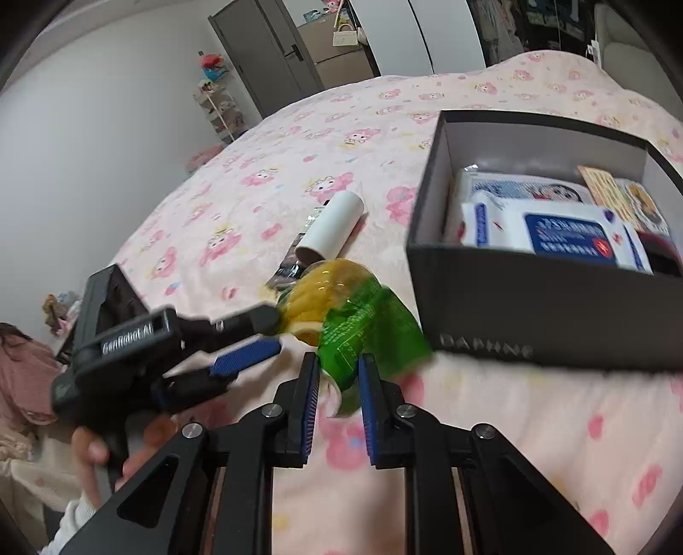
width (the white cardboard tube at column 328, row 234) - 41 mm
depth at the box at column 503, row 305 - 123 mm
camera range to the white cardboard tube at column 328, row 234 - 270 mm
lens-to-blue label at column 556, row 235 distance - 130 mm
